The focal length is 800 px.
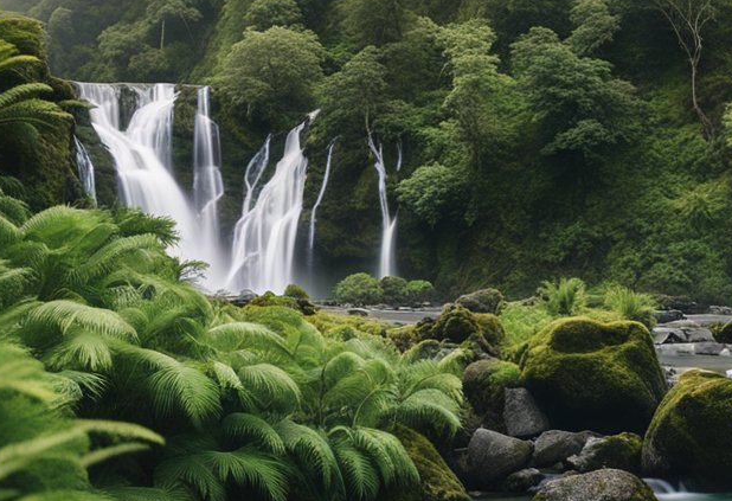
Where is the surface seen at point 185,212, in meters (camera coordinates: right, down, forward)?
(-8.12, -1.80, 37.90)

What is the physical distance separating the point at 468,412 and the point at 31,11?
68.2 meters

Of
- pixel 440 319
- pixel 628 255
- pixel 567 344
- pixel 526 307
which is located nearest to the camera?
pixel 567 344

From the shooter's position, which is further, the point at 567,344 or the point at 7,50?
the point at 567,344

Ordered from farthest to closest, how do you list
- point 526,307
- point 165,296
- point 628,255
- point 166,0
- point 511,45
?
point 166,0 → point 511,45 → point 628,255 → point 526,307 → point 165,296

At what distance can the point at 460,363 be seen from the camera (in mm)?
11770

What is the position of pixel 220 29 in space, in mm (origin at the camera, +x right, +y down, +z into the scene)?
(-9724, -15122, 55281)

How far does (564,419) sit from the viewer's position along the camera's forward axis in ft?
35.5

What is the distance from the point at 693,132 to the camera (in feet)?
119

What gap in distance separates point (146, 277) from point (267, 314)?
183 cm

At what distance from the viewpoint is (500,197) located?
38.2m

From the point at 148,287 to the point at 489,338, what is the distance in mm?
7116

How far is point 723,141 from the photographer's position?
114 feet

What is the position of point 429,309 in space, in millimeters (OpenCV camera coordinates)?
(2505, 2254, 31048)

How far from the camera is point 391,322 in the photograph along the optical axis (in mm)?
24193

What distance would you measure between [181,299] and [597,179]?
106 feet

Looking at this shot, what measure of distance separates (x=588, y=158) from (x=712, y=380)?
28984mm

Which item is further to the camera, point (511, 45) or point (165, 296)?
point (511, 45)

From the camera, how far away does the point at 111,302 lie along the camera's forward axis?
6854mm

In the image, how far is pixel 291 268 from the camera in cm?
3864

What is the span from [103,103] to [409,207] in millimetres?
15497

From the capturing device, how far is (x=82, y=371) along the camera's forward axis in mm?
5701

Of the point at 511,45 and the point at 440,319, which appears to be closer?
the point at 440,319
